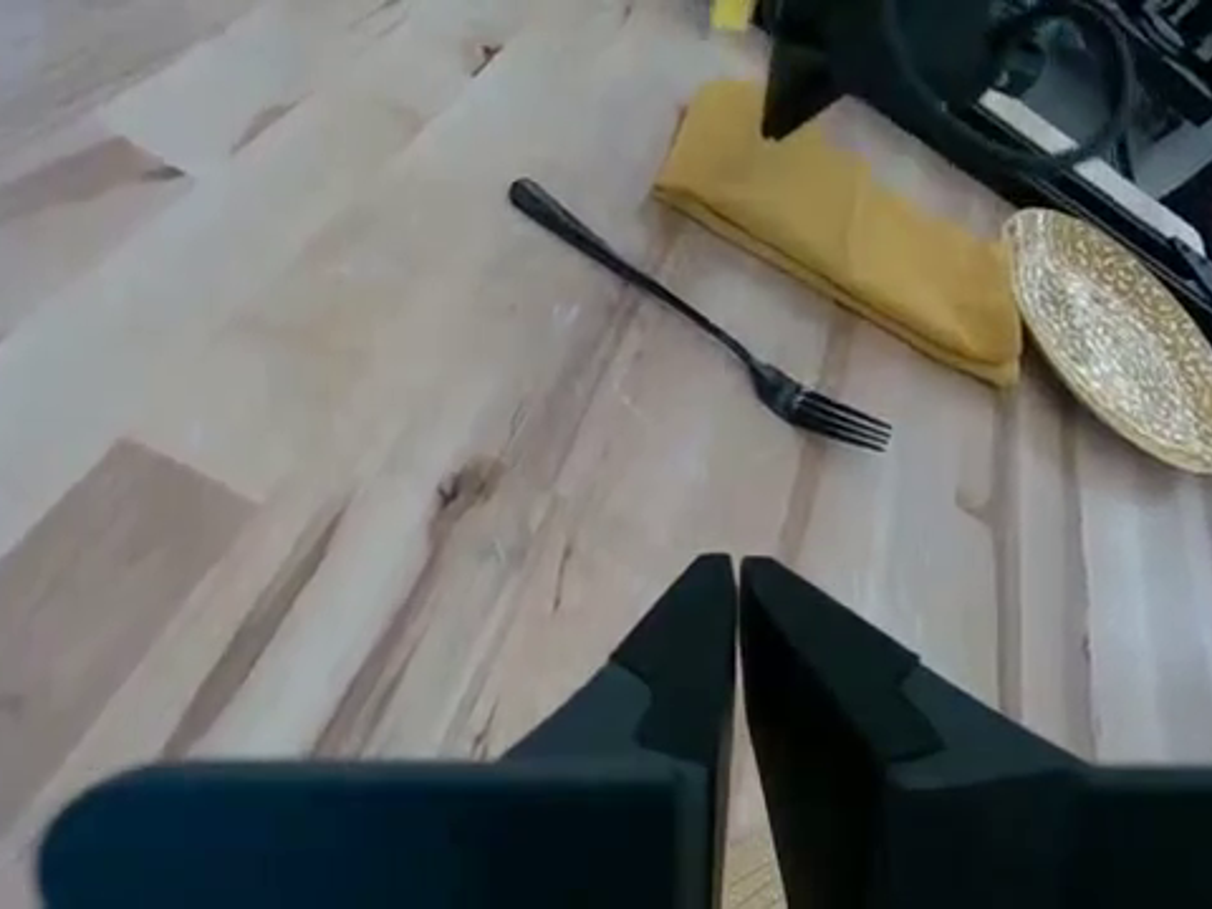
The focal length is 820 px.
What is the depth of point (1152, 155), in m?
2.972
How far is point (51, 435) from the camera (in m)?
0.234
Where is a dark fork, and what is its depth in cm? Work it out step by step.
Position in the image: (801, 405)
Opposite edges: (511, 199), (879, 451)
Apparent span = sqrt((879 - 511)^2 + (451 - 199)^2) = 446 px
Actual span ≈ 20.7 cm
Distance from the camera = focal length * actual span / apparent span = 820 * 20.7 / 446 = 38.1 cm
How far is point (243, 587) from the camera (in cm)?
23.8
